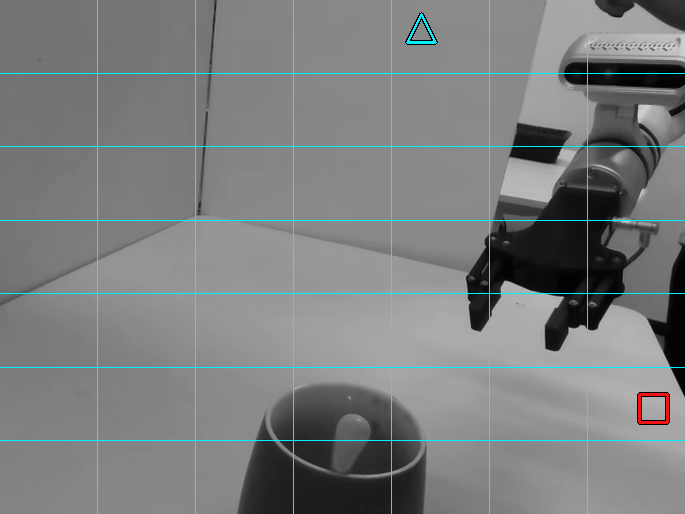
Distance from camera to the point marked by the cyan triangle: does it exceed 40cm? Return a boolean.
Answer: true
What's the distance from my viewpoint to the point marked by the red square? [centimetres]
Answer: around 56.7cm
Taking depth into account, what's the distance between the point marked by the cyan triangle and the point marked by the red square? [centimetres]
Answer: around 48.3cm
